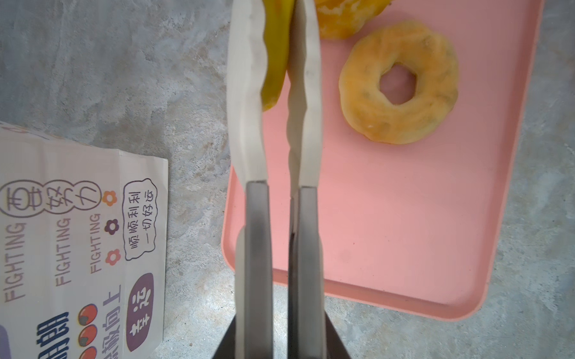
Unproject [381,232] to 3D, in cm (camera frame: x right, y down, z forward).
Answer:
(9.8, 5.3, 22.6)

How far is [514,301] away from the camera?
8.56 inches

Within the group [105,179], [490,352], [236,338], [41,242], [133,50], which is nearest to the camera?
[236,338]

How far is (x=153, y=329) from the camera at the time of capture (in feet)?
0.754

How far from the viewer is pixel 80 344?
0.151 metres

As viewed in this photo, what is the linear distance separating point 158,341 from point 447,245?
13.26 inches

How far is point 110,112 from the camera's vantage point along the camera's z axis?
0.263 metres

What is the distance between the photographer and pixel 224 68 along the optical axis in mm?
253

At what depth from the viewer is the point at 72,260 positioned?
0.148m

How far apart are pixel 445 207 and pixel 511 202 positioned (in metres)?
0.063

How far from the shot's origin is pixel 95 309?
163 millimetres

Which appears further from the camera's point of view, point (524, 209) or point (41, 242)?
point (524, 209)

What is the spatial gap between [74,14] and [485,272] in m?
0.531

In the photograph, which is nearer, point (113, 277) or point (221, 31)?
point (113, 277)

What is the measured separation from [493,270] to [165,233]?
1.160ft

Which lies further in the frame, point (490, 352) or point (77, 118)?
point (77, 118)

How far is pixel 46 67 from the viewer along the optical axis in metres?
0.273

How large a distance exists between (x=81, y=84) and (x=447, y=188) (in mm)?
434

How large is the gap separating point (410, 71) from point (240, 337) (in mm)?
255

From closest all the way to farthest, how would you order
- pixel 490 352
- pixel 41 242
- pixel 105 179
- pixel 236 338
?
pixel 236 338, pixel 41 242, pixel 105 179, pixel 490 352

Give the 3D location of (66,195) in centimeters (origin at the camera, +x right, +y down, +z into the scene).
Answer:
(-15.6, 1.1, 14.7)

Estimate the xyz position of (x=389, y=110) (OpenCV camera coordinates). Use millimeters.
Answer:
(92, -58, 205)

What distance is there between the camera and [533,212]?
22.0 cm
